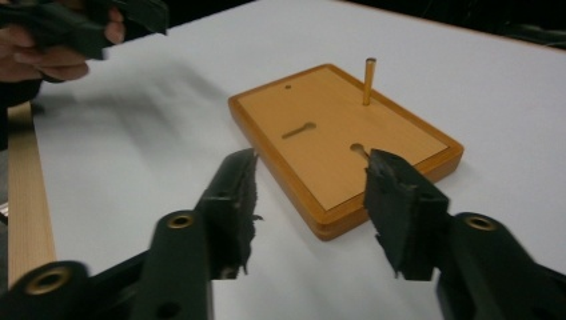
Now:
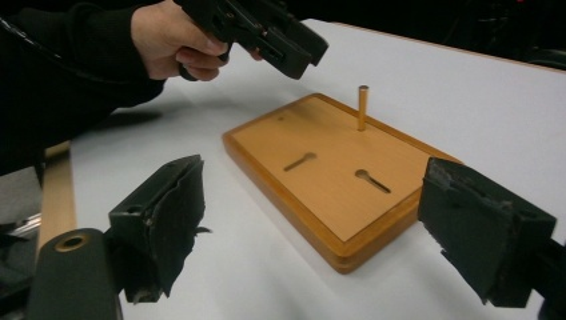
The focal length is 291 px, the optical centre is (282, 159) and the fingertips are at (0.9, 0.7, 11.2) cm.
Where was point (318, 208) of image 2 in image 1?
[306, 178]
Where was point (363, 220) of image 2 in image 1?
[349, 192]
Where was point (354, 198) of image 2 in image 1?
[344, 170]
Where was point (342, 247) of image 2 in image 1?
[323, 215]
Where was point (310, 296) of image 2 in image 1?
[292, 262]
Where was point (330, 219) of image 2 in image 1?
[317, 188]
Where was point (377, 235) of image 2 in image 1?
[358, 207]
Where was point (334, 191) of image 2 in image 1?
[324, 162]
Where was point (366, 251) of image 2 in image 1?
[348, 220]
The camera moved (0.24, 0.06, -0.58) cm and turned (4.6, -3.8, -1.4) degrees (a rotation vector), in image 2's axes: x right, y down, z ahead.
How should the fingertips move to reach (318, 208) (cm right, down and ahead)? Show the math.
Same point in image 1: (306, 178)
Lens distortion: small
With the camera's turn undone = (306, 178) rotated by (-4.6, 3.8, 1.4) degrees = (325, 203)
Shift in x = 325 - 318 = 7 px, too small to triangulate
Estimated depth ≈ 19.6 cm
Right of the camera = (x - centre x) · depth / focal length = (318 - 282) · 19.6 / 291 = 2.4 cm
Down from the camera = (y - centre y) · depth / focal length = (208 - 159) · 19.6 / 291 = 3.3 cm
Offset = (right, down, depth) - fingertips = (2.4, 3.3, 19.6) - (0.9, 0.7, 11.2) = (1.5, 2.6, 8.4) cm
Would closing now pinch that exact spot? no
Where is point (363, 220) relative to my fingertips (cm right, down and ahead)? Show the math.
Same point in image 1: (349, 192)
Lens distortion: small
With the camera's turn undone = (349, 192) rotated by (-4.6, 3.8, 1.4) degrees = (370, 219)
Shift in x = 370 - 363 = 7 px, too small to triangulate
Estimated depth ≈ 18.3 cm
Right of the camera = (x - centre x) · depth / focal length = (363 - 282) · 18.3 / 291 = 5.1 cm
Down from the camera = (y - centre y) · depth / focal length = (220 - 159) · 18.3 / 291 = 3.8 cm
Offset = (right, down, depth) - fingertips = (5.1, 3.8, 18.3) - (0.9, 0.7, 11.2) = (4.2, 3.1, 7.1) cm
Would closing now pinch that exact spot? no
